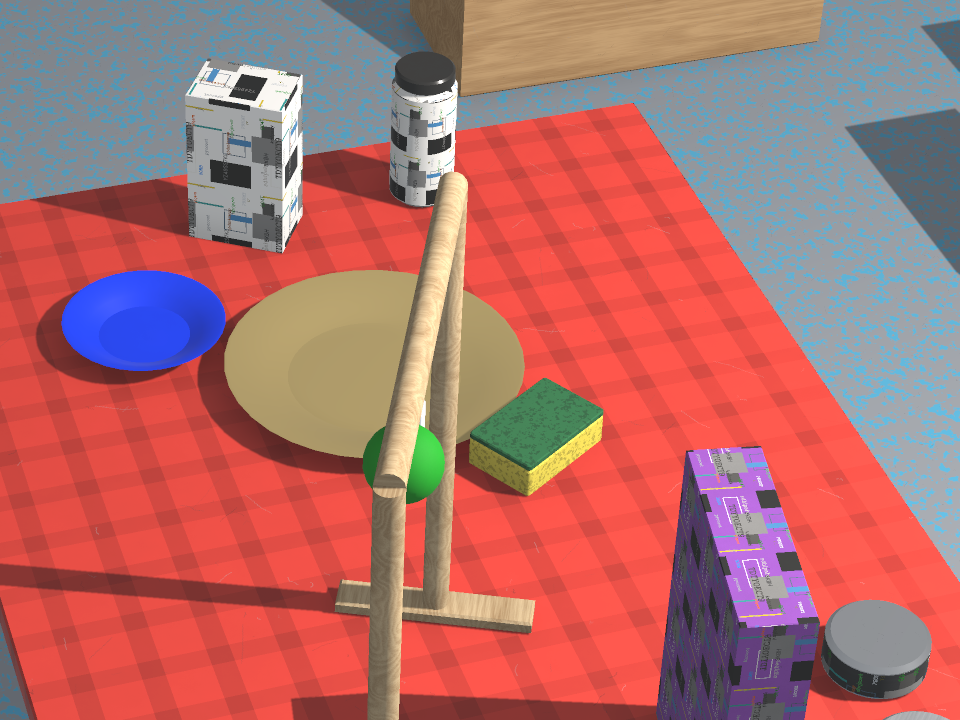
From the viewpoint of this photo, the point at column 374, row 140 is 4.15 m away.
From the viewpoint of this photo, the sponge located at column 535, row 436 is 2.42 m away.
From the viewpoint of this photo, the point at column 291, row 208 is 2.67 m away.
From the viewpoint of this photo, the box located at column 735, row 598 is 1.93 m away.
